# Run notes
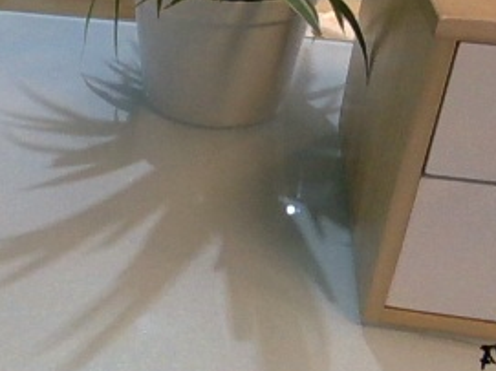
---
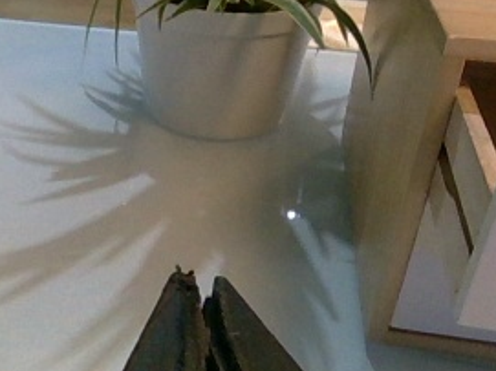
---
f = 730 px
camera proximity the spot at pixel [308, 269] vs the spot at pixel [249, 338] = spot at pixel [249, 338]
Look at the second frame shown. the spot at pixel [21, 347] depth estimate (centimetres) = 44
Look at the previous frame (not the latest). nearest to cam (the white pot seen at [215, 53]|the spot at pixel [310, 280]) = spot at pixel [310, 280]
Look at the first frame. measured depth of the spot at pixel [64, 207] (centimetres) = 56
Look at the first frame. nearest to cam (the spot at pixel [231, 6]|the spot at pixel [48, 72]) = spot at pixel [231, 6]
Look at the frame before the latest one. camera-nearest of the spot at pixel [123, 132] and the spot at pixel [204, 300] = spot at pixel [204, 300]
